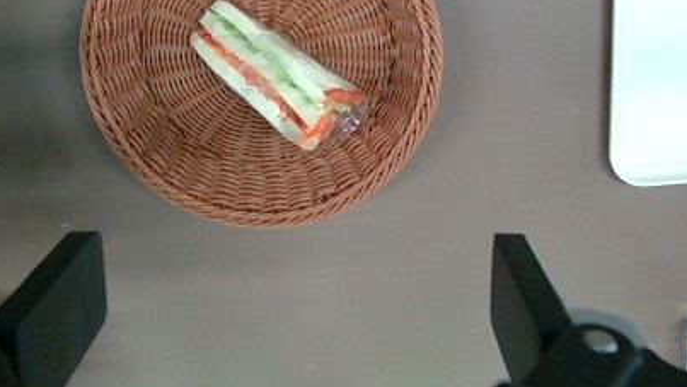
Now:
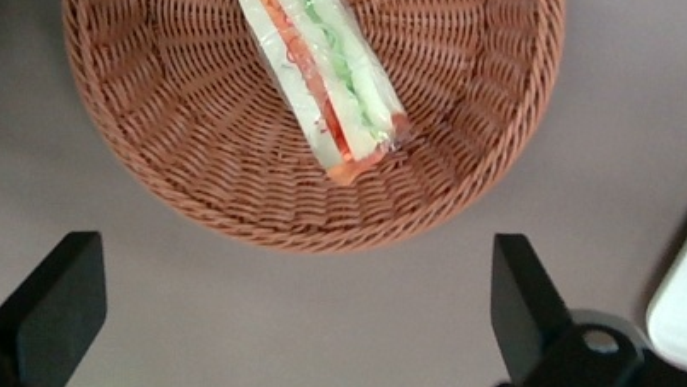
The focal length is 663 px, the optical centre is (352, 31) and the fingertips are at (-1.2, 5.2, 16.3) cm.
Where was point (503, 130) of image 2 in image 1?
[422, 71]
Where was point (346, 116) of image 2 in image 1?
[295, 103]
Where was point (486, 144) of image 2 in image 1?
[416, 85]
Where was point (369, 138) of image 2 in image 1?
[314, 111]
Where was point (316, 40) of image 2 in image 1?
[260, 64]
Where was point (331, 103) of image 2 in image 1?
[284, 99]
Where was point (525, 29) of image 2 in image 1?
out of view
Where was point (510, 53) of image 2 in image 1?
[405, 16]
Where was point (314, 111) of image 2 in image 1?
[275, 109]
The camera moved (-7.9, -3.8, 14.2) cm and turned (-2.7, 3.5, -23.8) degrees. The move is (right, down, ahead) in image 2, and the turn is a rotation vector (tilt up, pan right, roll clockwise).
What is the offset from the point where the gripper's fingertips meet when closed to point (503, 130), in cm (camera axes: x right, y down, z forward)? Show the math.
Same point in image 1: (422, 71)
Lens distortion: small
With the camera's turn undone = (422, 71) rotated by (2.7, -3.5, 23.8) degrees = (367, 57)
Parallax in x = 367 - 503 = -136 px
Pixels from centre = 367 - 352 = 15 px
Depth = (focal length · move right - pixels from centre · move ahead) / parallax = (663 · (-7.9) - 15 · 14.2) / (-136) = (-5237.7 - 213) / (-136) = -5450.7 / (-136) = 40.1 cm
Right of the camera = (x - centre x) · depth / focal length = (503 - 352) · 40.1 / 663 = 9.1 cm
Down from the camera = (y - centre y) · depth / focal length = (130 - 31) · 40.1 / 663 = 6.0 cm
From the fingertips = (right, down, depth) - fingertips = (9.1, 6.0, 40.1) - (-1.2, 5.2, 16.3) = (10.3, 0.8, 23.8) cm
Between the fingers? no
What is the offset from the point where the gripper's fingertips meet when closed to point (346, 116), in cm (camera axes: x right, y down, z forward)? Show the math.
Same point in image 1: (295, 103)
Lens distortion: small
With the camera's turn undone = (295, 103) rotated by (2.7, -3.5, 23.8) degrees = (237, 35)
Parallax in x = 237 - 346 = -109 px
Pixels from centre = 237 - 352 = -115 px
Depth = (focal length · move right - pixels from centre · move ahead) / parallax = (663 · (-7.9) - (-115) · 14.2) / (-109) = (-5237.7 - (-1633)) / (-109) = -3604.7 / (-109) = 33.1 cm
Right of the camera = (x - centre x) · depth / focal length = (346 - 352) · 33.1 / 663 = -0.3 cm
Down from the camera = (y - centre y) · depth / focal length = (116 - 31) · 33.1 / 663 = 4.2 cm
From the fingertips = (right, down, depth) - fingertips = (-0.3, 4.2, 33.1) - (-1.2, 5.2, 16.3) = (0.9, -1.0, 16.8) cm
Between the fingers? no
